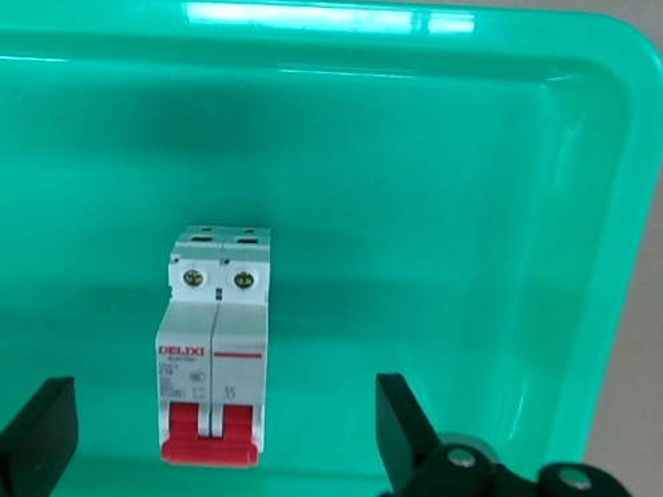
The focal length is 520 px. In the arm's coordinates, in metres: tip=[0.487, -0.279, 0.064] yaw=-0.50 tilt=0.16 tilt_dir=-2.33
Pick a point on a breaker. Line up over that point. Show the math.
Breaker: at (214, 345)
Spot straight below the gripper: (226, 379)
Error right in the image ≈ -0.004 m
Error up in the image ≈ 0.011 m
Image right, in the arm's axes = (cos(yaw), sin(yaw)) = (cos(-0.50), sin(-0.50)) = (0.878, -0.479)
Image up, in the arm's axes = (-sin(yaw), cos(yaw)) = (0.479, 0.878)
Move = error right × image right + error up × image up = -0.004 × (0.878, -0.479) + 0.011 × (0.479, 0.878) = (0.002, 0.012) m
New position = tip + move = (0.487, -0.279) + (0.002, 0.012) = (0.489, -0.267) m
Length of the move = √(0.002² + 0.012²) = 0.012 m
Lined up to begin with (within 0.02 m)? 0.012 < 0.02, so yes
